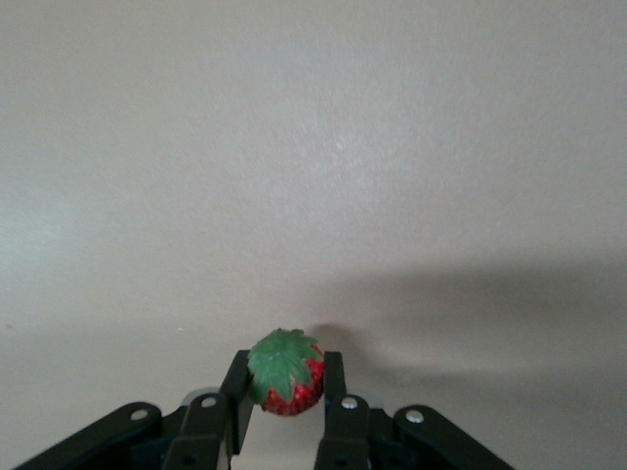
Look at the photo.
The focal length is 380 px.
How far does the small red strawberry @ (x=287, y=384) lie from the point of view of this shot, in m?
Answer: around 0.13 metres
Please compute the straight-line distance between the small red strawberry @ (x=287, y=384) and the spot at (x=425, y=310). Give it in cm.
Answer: around 7 centimetres
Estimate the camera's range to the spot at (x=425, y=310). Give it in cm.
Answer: around 17 centimetres
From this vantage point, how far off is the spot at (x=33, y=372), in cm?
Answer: around 22 centimetres
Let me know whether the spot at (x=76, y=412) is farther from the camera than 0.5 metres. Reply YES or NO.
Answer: NO
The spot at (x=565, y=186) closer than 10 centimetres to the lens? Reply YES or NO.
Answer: NO
